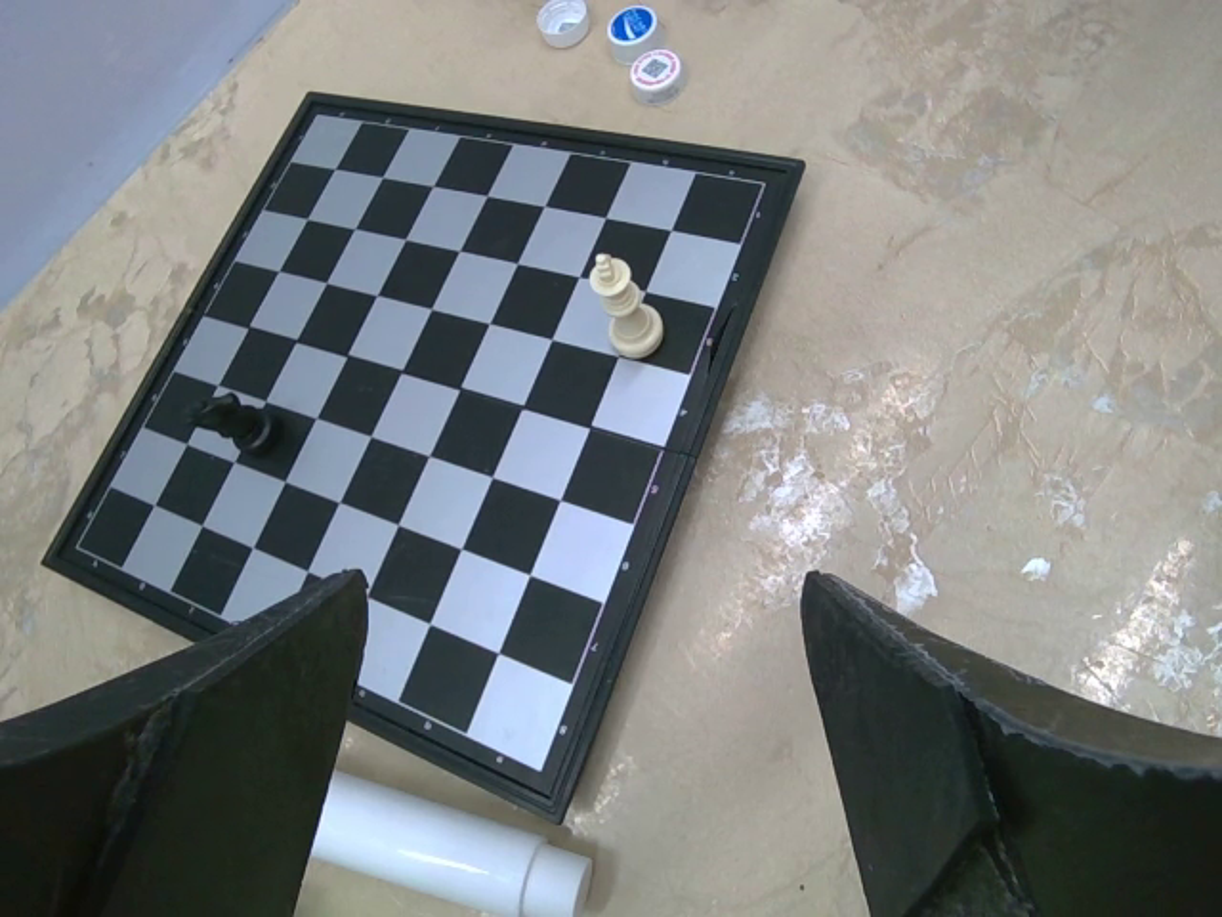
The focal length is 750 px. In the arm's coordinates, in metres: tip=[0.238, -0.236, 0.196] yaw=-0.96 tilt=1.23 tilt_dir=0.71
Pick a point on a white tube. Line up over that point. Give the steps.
White tube: at (461, 858)
Where the gripper would land: (715, 675)
Gap right in the picture ~ -0.097 m
Gap up in the picture ~ -0.069 m
Picture right, in the arm's axes = (cos(yaw), sin(yaw)) = (cos(-0.96), sin(-0.96)) = (0.574, -0.819)
Picture up, in the arm's axes = (-sin(yaw), cos(yaw)) = (0.819, 0.574)
Move = gap right * picture right + gap up * picture up = -0.097 * (0.574, -0.819) + (-0.069) * (0.819, 0.574) = (-0.112, 0.040) m
Target = tip + move = (0.238, -0.236) + (-0.112, 0.040) = (0.126, -0.196) m
Length of the move = sqrt((-0.112)**2 + 0.040**2) = 0.119 m
Lined up before moving (within 0.02 m)? 0.119 >= 0.02, so no
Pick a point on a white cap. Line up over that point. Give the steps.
White cap: at (659, 75)
Where the gripper would land: (715, 675)
Gap right in the picture ~ -0.013 m
Gap up in the picture ~ 0.319 m
Picture right, in the arm's axes = (cos(yaw), sin(yaw)) = (cos(-0.96), sin(-0.96)) = (0.574, -0.819)
Picture up, in the arm's axes = (-sin(yaw), cos(yaw)) = (0.819, 0.574)
Move = gap right * picture right + gap up * picture up = -0.013 * (0.574, -0.819) + 0.319 * (0.819, 0.574) = (0.254, 0.194) m
Target = tip + move = (0.238, -0.236) + (0.254, 0.194) = (0.492, -0.042) m
Length of the move = sqrt(0.254**2 + 0.194**2) = 0.320 m
Lined up before moving (within 0.02 m)? 0.320 >= 0.02, so no
